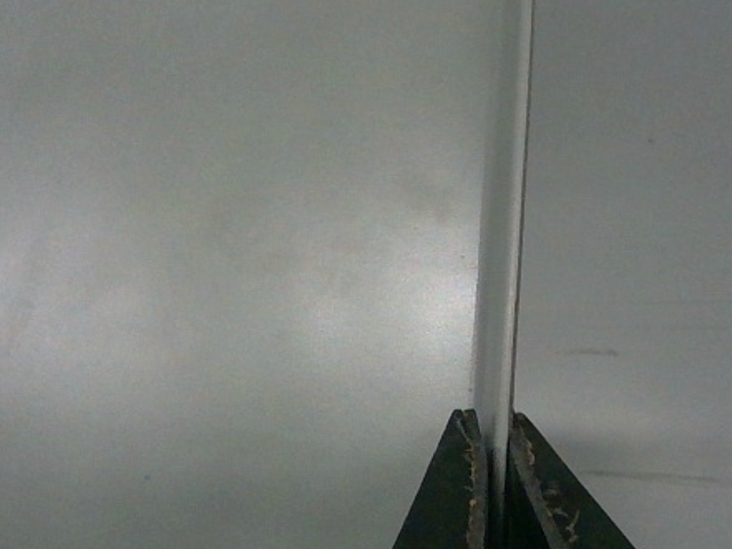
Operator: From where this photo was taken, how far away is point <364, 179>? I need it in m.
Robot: 0.123
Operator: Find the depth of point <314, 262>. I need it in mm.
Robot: 121
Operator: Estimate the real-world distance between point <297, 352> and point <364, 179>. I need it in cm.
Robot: 3.4
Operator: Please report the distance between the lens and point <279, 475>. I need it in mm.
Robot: 118
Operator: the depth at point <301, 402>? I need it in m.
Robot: 0.118
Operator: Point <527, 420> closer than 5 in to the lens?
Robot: Yes
